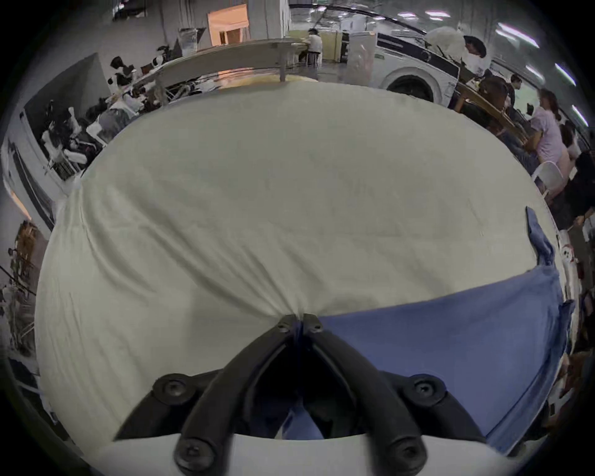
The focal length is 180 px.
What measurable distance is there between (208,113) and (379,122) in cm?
36.3

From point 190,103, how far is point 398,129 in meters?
0.595

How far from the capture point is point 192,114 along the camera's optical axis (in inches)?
12.27

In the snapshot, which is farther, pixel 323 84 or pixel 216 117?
pixel 323 84

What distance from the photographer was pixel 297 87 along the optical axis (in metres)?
0.395

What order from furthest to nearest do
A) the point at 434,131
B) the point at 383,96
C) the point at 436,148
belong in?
the point at 383,96, the point at 434,131, the point at 436,148

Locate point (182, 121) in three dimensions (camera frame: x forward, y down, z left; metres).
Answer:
(0.291, -0.268, 0.264)

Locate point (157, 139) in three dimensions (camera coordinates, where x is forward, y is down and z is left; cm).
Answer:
(25.6, -20.9, 29.5)

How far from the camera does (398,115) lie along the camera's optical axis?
0.298 metres

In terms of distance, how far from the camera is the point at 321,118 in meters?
0.257

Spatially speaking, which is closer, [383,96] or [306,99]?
[306,99]

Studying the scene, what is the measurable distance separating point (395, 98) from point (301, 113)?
421 mm

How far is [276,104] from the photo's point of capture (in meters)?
0.298

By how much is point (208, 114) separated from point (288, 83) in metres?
0.321

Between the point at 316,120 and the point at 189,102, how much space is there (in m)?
0.498

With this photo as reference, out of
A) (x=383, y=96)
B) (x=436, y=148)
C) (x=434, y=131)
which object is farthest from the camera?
(x=383, y=96)

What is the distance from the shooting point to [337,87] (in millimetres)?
417

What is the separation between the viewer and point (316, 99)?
12.62 inches

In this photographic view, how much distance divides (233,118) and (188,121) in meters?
0.131

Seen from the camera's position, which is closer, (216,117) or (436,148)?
(436,148)

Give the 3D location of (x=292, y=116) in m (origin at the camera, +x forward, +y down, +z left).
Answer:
(0.259, -0.211, 0.009)

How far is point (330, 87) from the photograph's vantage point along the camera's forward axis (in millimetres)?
408

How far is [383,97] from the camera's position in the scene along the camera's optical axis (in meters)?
0.384
